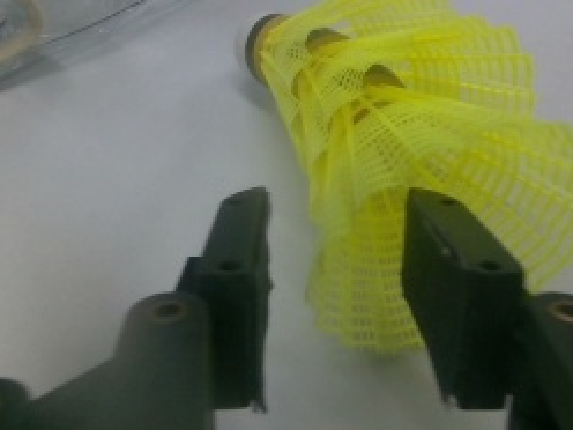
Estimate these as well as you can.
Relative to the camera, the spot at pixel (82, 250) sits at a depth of 16 centimeters.
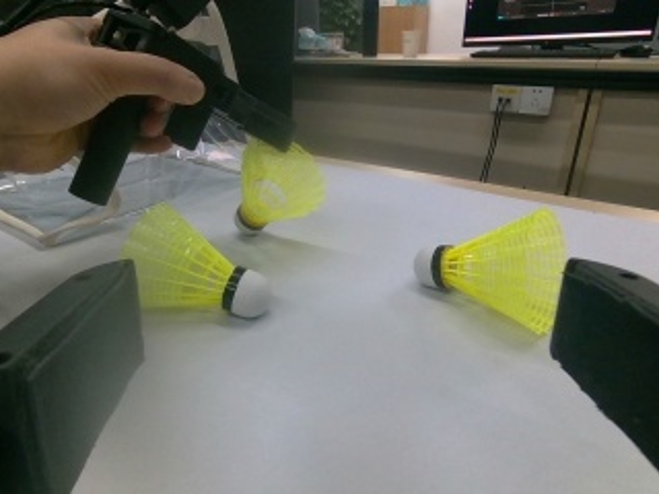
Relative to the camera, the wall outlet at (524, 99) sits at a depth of 134 centimeters.
